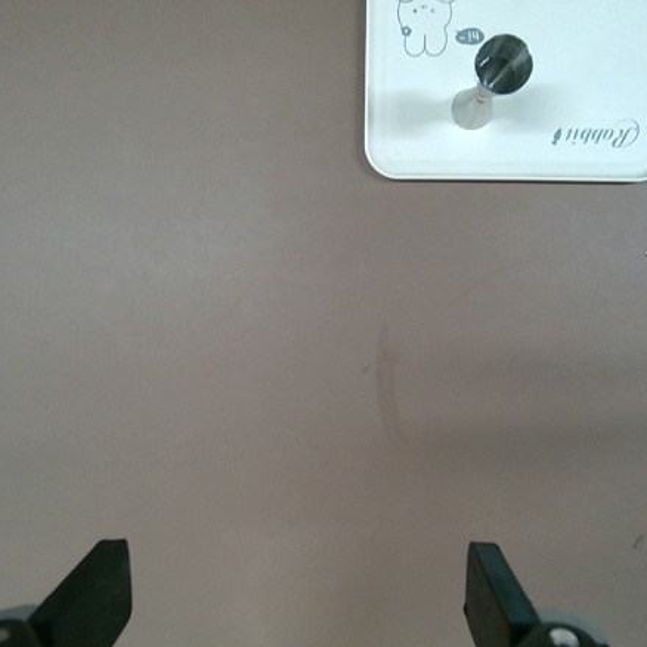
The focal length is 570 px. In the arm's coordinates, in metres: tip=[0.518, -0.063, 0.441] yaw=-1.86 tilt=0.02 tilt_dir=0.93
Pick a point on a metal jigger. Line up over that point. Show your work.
Metal jigger: at (504, 62)
Spot straight below the gripper: (332, 385)
Offset right in the image ≈ 0.147 m
Offset up in the image ≈ 0.273 m
Image right, in the arm's axes = (cos(yaw), sin(yaw)) = (cos(-1.86), sin(-1.86)) = (-0.285, -0.958)
Image up, in the arm's axes = (-sin(yaw), cos(yaw)) = (0.958, -0.285)
Move = offset right × image right + offset up × image up = 0.147 × (-0.285, -0.958) + 0.273 × (0.958, -0.285) = (0.220, -0.219) m
Goal = tip + move = (0.518, -0.063) + (0.220, -0.219) = (0.738, -0.282) m
Length of the move = √(0.220² + (-0.219)²) = 0.310 m
Lined up to begin with (within 0.02 m)? 0.310 ≥ 0.02, so no
